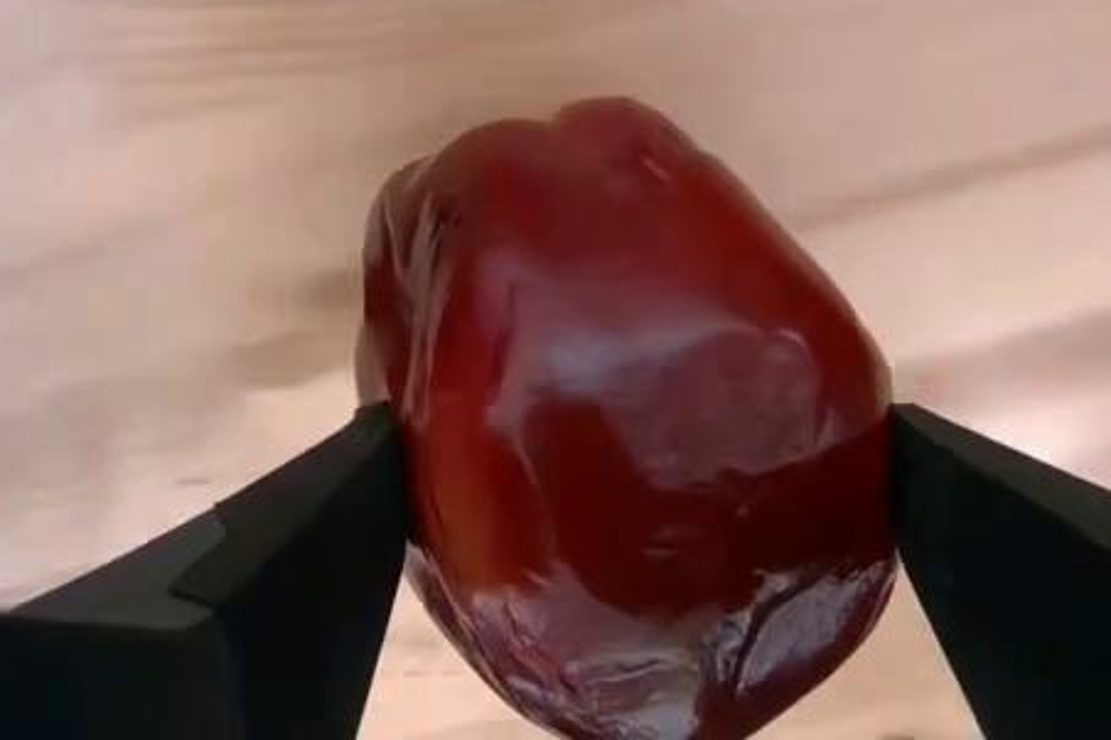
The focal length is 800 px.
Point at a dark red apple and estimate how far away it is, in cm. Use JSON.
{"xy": [623, 360], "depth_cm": 8.3}
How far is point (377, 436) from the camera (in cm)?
9.2
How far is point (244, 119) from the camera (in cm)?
13.5
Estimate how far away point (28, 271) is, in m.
0.143
